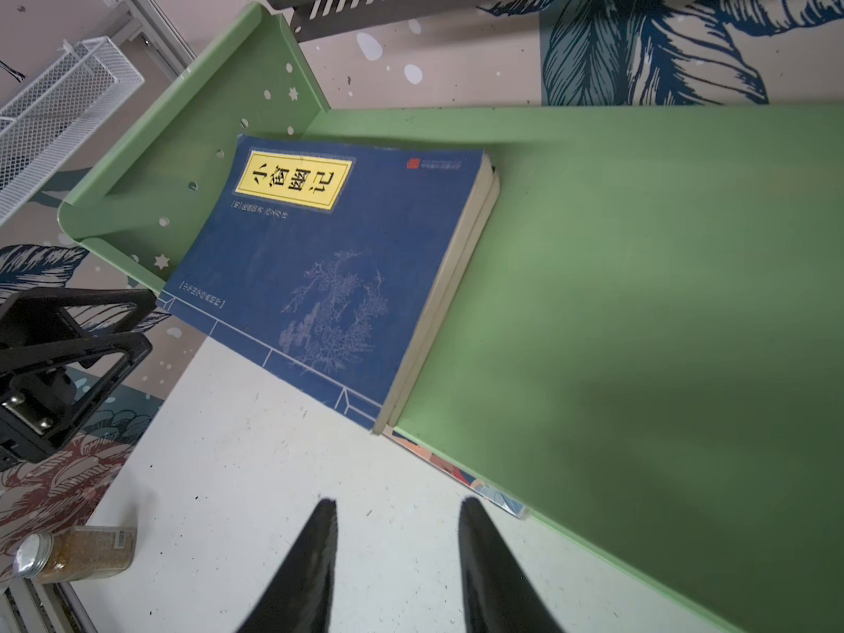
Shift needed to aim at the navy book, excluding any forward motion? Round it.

Left 3 centimetres / up 2 centimetres

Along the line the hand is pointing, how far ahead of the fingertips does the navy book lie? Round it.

11 centimetres

